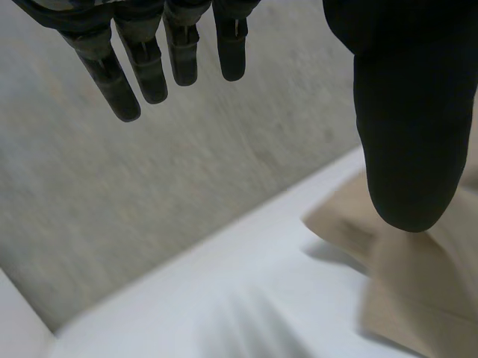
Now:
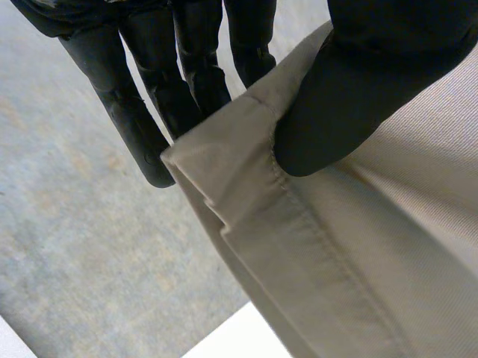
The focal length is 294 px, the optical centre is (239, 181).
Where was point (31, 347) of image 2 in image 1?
out of view
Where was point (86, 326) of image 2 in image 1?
[46, 242]
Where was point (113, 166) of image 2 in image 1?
[86, 96]
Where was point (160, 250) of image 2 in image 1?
[124, 182]
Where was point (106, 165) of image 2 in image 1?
[79, 93]
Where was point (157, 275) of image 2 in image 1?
[119, 204]
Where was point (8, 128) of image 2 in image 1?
out of view
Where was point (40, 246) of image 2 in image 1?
[7, 162]
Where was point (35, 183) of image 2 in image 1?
[6, 100]
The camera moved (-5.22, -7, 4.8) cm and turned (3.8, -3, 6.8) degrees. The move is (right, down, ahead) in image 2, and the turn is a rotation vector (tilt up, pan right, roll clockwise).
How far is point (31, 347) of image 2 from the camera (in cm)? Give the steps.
In image 1: out of view, so can't triangulate
Depth ≈ 54.6 cm
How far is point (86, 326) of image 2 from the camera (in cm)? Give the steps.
In image 1: (46, 242)
Lens distortion: small
Without the rotation = (46, 242) rotated by (-3.8, 3, -6.8) degrees = (73, 282)
Disparity in y = 282 - 326 = -44 px
Pixels from centre = 282 - 181 = 101 px
Depth = (focal length × move down - pixels from centre × move ahead) / disparity = (294 × (-7) - 101 × 4.8) / (-44) = (-2058 - 484.8) / (-44) = -2542.8 / (-44) = 57.8 cm
